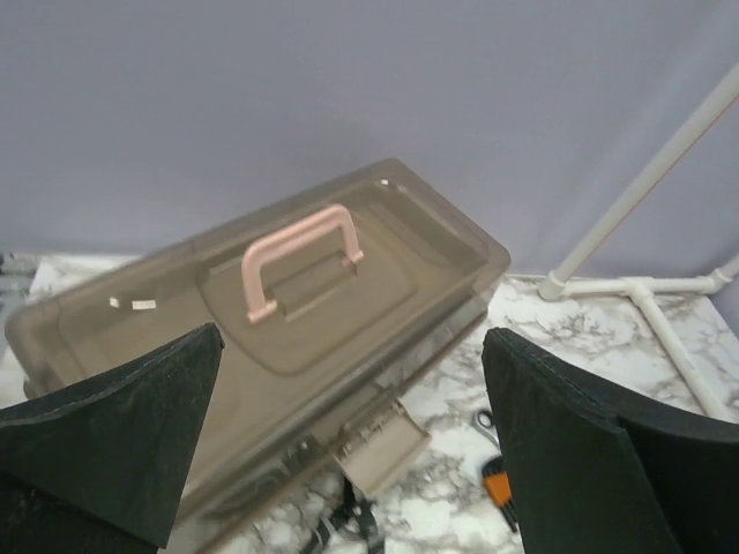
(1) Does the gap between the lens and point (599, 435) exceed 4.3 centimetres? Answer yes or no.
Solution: Yes.
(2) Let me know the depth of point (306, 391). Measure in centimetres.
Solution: Approximately 32.2 centimetres.
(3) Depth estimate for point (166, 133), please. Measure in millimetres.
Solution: Approximately 478 millimetres.
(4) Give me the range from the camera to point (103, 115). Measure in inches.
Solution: Approximately 17.7 inches.
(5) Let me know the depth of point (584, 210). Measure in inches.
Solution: Approximately 26.8 inches.
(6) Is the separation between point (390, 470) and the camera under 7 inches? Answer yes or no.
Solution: No.
